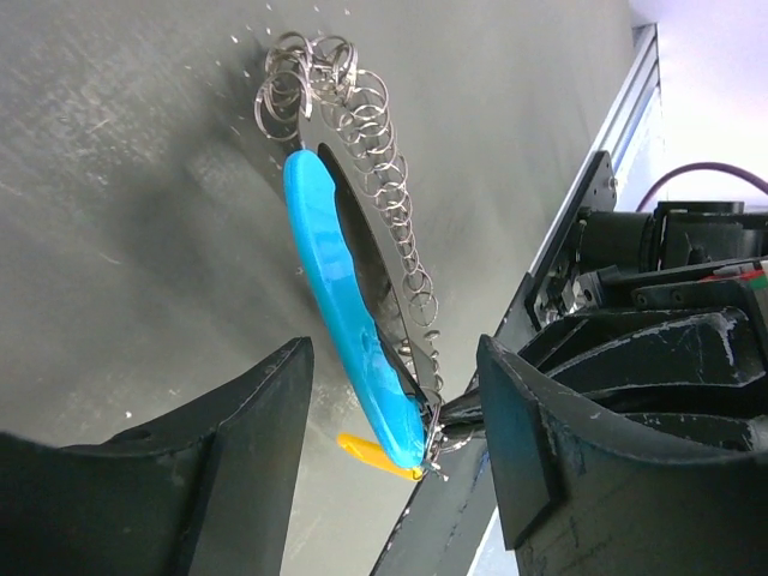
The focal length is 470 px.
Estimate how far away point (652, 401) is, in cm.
16.1
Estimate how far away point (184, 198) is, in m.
0.163
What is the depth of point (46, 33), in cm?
12.8
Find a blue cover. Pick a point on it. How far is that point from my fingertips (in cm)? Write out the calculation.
Where the fingertips would meet: at (393, 349), depth ≈ 14.9 cm
Blue cover: at (390, 411), depth ≈ 15.3 cm
Forward = object depth − fingertip depth = 15.3 − 14.9 = 0.4 cm
Right of the fingertips ≈ -0.1 cm
Down from the fingertips ≈ 2.1 cm
Distance = √(forward² + right² + down²) = √(0.4² + (-0.1)² + 2.1²) = 2.1 cm
